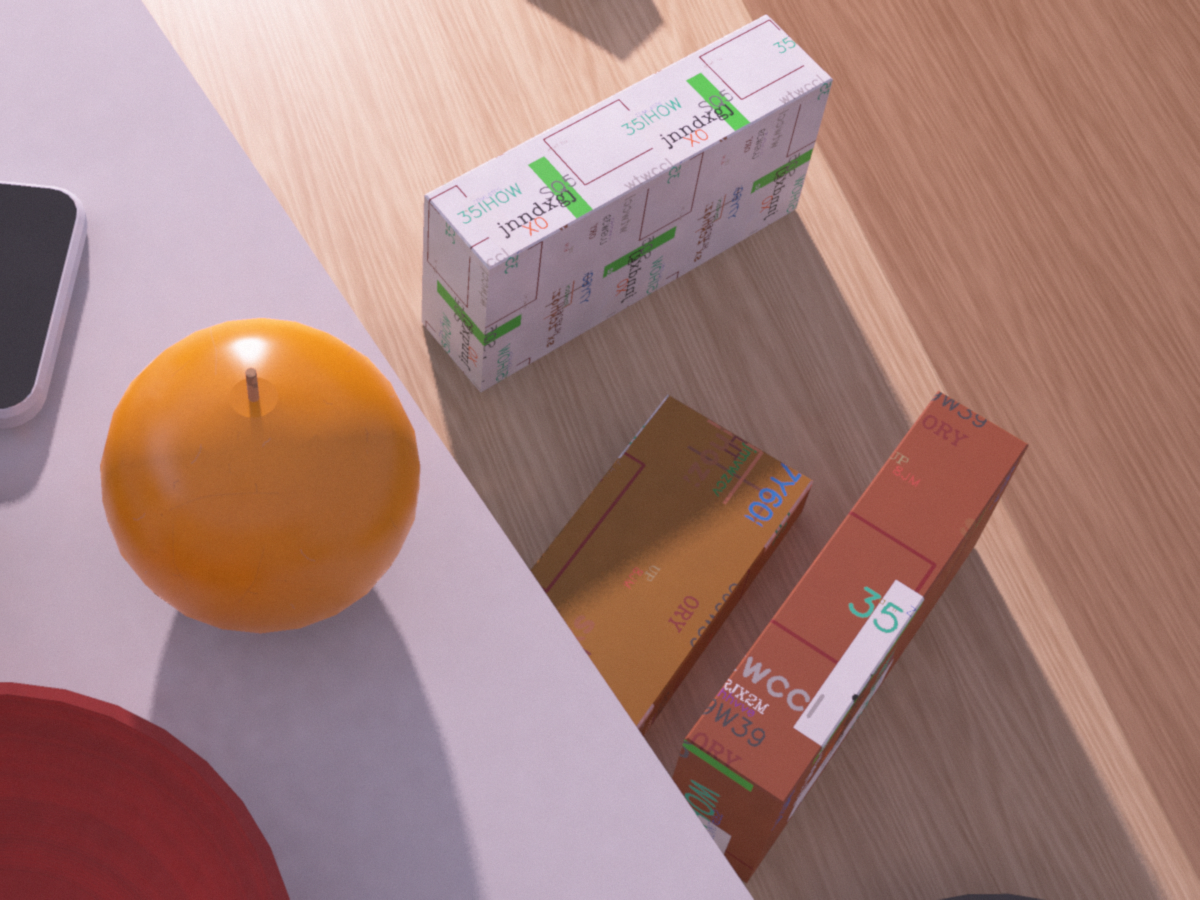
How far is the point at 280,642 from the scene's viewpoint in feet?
1.592

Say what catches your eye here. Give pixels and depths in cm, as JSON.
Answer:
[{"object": "box", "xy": [618, 200], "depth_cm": 75.2}]

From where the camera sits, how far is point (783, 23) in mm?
1920

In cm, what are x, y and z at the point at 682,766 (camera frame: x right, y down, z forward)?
(2.8, 10.7, 66.1)

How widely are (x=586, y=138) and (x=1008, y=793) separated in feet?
0.977

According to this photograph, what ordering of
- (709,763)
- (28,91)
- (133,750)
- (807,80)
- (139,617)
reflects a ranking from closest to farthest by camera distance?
(133,750)
(139,617)
(28,91)
(709,763)
(807,80)

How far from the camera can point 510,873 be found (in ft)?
1.509

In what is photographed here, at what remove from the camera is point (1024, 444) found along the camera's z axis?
2.349ft

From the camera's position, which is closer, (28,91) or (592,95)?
(28,91)

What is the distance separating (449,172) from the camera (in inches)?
33.79

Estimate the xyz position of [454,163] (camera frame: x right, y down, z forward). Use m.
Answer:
(-0.064, -0.126, 0.861)

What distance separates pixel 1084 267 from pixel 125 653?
144.7 centimetres

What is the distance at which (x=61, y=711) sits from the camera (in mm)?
436

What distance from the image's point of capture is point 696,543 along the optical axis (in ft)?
2.438

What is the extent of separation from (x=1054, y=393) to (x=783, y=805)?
1.148m

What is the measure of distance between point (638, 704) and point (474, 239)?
0.184m

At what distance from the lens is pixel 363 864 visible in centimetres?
45.8

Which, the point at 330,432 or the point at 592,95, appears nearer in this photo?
the point at 330,432
